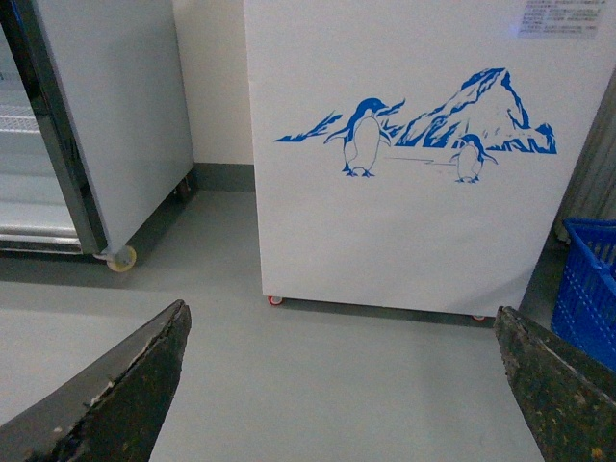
(1) how far away is point (x=359, y=101) from the camera in this shot
Roughly is fine.
Solution: Around 56 centimetres.
(2) What distance is point (x=34, y=412) from the camera at? Roughly is fine.
Solution: Roughly 6 centimetres from the viewpoint.
(3) Estimate depth: point (x=606, y=277). Roughly is fine.
Solution: Close to 59 centimetres.
(4) What's the length of the vector from point (x=606, y=277) to point (x=34, y=412)? Roughly is fine.
Solution: 74 centimetres or so.
(5) Am I right that point (x=67, y=419) is closer to the camera than point (x=532, y=115), or not?
Solution: Yes
